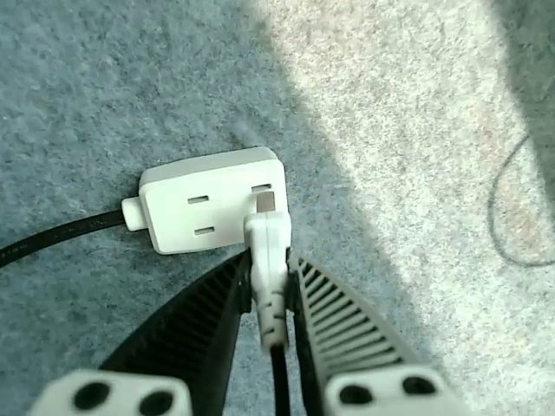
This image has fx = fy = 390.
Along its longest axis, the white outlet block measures 5.8 centimeters.
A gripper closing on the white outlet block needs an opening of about 3.4 centimeters.
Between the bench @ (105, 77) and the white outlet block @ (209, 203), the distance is 5.3 centimeters.
